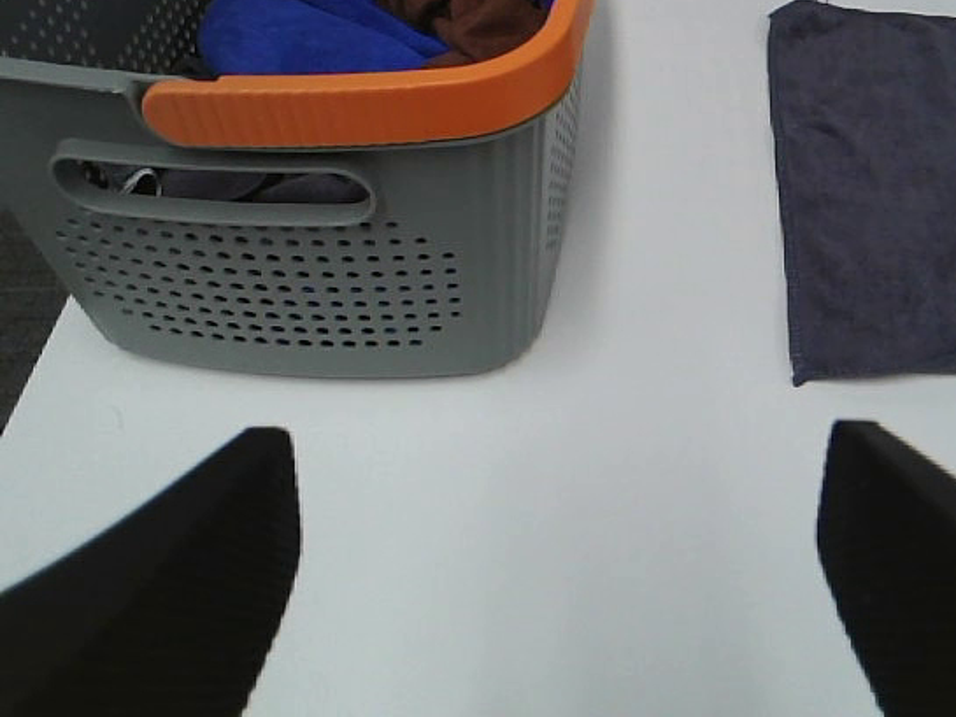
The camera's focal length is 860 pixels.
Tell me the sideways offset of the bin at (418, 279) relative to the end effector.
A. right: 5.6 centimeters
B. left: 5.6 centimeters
B
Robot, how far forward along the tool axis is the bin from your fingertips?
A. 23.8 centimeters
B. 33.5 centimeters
A
